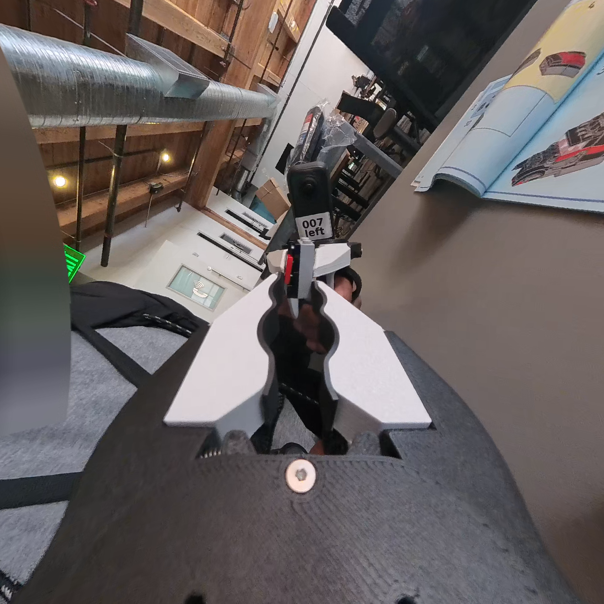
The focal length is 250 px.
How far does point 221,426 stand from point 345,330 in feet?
0.171

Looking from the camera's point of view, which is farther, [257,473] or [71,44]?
[71,44]

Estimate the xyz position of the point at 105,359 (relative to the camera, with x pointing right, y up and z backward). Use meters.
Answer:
(-0.196, -0.058, -0.253)

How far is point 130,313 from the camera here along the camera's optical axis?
316 mm

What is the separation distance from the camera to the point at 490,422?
128 millimetres

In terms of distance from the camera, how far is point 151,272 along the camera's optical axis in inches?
166.16

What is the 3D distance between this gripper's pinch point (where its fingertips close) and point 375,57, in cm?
82.0

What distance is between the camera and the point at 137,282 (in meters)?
3.998

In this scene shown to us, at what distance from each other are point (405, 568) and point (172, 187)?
19.609 feet

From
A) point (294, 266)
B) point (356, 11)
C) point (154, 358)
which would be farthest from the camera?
point (356, 11)

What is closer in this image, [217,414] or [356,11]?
[217,414]

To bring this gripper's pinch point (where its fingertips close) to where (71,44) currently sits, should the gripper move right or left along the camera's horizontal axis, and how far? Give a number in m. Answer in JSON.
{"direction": "left", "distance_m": 1.522}

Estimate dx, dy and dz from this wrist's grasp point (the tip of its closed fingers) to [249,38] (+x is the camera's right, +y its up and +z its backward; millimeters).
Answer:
(-875, 4396, -4089)

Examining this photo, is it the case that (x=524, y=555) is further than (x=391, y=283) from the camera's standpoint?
No

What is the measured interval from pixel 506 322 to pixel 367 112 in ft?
11.375

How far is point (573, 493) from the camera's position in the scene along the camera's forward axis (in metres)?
0.093

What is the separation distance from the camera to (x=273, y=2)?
4014 mm

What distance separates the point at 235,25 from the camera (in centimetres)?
393.3

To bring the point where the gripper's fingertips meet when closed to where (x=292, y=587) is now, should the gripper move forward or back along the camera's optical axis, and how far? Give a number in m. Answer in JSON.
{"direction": "back", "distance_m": 0.115}

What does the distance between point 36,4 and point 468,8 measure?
3.352 meters

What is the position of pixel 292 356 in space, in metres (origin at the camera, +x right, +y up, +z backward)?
(-0.014, -0.078, -0.359)

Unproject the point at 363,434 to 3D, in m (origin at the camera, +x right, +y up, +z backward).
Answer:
(0.015, -0.032, -0.061)

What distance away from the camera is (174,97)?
2633mm

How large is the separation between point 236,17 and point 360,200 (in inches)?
138.05

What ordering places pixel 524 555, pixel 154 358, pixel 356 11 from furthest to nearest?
pixel 356 11
pixel 154 358
pixel 524 555

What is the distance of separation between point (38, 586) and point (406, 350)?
0.311 feet

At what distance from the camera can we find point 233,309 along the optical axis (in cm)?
10.4
